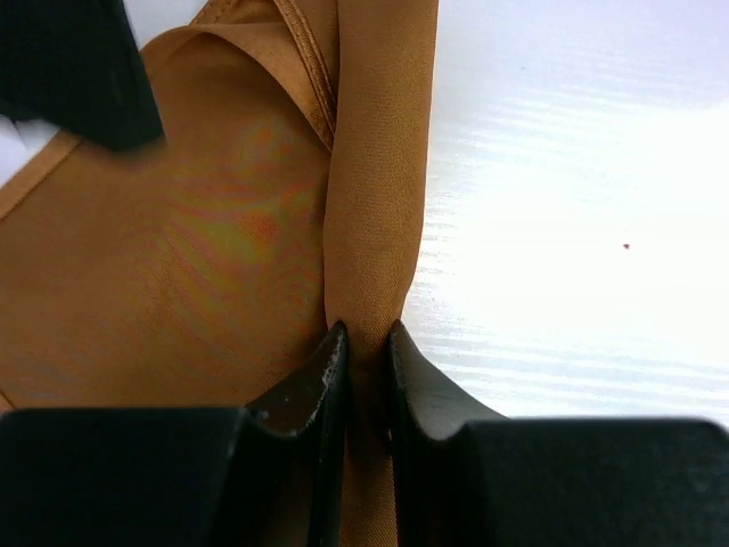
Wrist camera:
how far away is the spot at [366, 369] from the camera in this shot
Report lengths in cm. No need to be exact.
14 cm or so.
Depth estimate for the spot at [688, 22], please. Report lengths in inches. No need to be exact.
Around 7 in.
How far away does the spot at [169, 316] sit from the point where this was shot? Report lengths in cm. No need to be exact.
About 16 cm from the camera.
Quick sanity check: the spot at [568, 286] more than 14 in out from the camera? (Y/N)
N
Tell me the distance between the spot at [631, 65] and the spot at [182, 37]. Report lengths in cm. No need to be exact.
Estimated: 17 cm.
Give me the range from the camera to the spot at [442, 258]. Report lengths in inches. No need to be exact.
It's about 6 in away.
